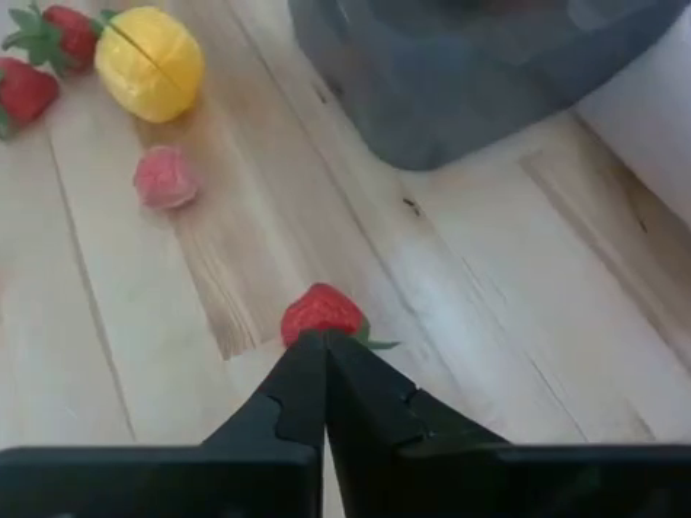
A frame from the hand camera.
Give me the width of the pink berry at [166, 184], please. 25 mm
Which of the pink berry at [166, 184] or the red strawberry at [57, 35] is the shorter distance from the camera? The pink berry
